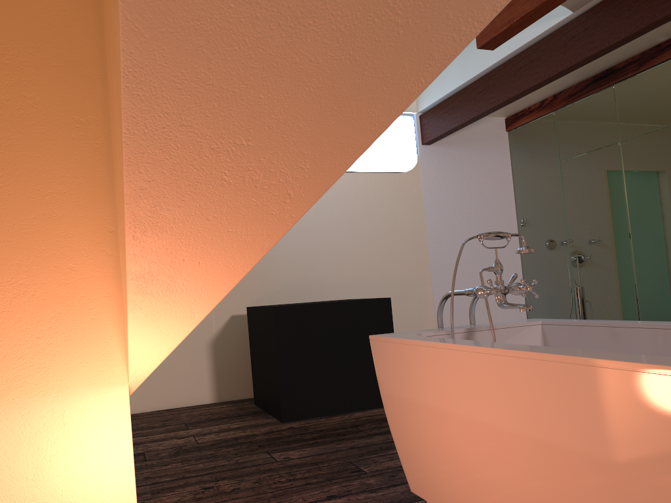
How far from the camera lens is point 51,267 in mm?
1654

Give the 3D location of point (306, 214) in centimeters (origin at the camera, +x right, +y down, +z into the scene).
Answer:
(-25, -53, 515)

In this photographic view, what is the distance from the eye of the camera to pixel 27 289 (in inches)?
64.1

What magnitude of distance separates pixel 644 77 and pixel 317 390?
347 cm

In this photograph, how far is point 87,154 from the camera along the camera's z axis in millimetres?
1715

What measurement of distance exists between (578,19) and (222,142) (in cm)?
360

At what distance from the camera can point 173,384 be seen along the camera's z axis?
4654 millimetres

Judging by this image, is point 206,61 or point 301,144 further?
point 301,144

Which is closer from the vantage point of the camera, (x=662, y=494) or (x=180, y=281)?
(x=662, y=494)

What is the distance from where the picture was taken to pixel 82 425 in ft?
5.46

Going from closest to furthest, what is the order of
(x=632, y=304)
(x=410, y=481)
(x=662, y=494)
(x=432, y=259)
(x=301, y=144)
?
(x=301, y=144), (x=662, y=494), (x=410, y=481), (x=632, y=304), (x=432, y=259)

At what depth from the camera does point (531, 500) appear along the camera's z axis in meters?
1.46

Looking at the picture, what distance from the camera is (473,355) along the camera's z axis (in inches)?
63.5

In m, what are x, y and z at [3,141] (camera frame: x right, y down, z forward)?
(-0.94, -0.38, 1.64)

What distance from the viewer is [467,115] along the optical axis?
492cm

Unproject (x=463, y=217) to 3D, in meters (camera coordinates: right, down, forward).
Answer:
(1.26, -0.56, 5.73)

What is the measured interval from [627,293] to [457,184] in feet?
6.12

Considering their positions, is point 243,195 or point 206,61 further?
point 243,195

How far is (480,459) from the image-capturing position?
1.65 m

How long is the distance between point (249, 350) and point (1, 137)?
3102 mm

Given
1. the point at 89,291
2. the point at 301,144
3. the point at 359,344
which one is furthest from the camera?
the point at 359,344

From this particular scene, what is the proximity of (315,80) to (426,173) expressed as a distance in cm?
485

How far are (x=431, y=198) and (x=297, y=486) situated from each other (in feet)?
12.0
